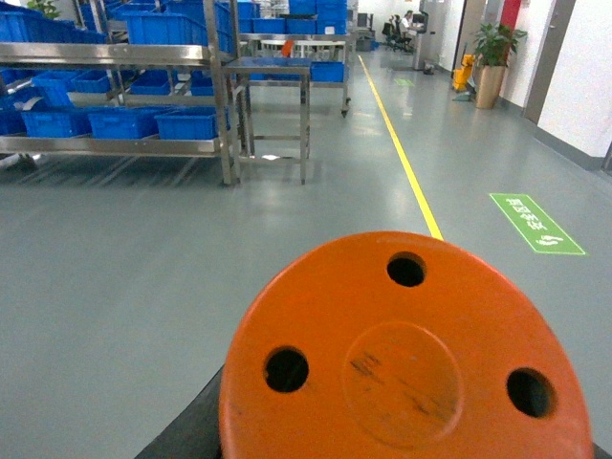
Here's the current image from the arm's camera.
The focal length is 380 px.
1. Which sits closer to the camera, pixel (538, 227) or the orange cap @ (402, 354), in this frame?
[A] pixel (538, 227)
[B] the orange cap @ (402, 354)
B
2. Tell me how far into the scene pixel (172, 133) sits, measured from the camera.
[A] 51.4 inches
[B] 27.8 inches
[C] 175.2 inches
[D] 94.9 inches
D
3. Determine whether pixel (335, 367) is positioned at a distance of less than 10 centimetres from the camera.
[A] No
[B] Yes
B
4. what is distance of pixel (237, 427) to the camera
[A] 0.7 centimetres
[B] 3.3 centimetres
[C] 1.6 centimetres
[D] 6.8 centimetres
D
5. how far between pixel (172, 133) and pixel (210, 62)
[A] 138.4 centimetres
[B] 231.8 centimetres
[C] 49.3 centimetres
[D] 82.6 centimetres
C
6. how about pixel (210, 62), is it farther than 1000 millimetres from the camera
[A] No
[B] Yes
B
